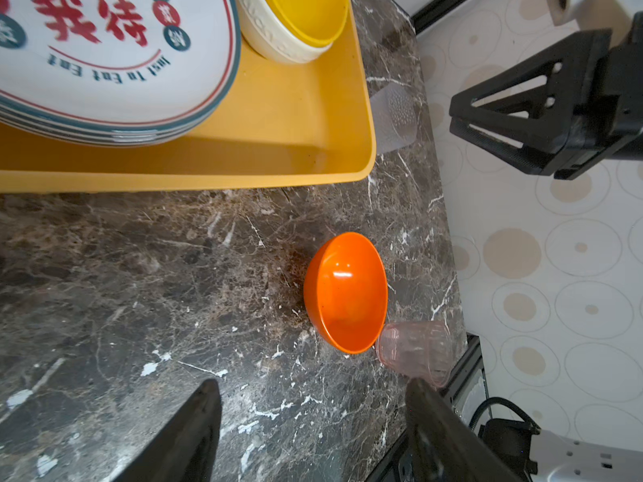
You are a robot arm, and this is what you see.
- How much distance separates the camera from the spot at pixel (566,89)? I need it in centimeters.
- Estimated at 17.7 centimeters.
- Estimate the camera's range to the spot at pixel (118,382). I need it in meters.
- About 0.176 meters.
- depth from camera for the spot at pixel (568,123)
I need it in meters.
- Around 0.174 meters.
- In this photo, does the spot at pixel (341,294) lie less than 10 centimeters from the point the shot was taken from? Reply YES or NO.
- NO
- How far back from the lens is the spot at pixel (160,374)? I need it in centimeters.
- 19.3 centimeters.
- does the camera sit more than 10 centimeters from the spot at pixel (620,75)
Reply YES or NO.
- YES
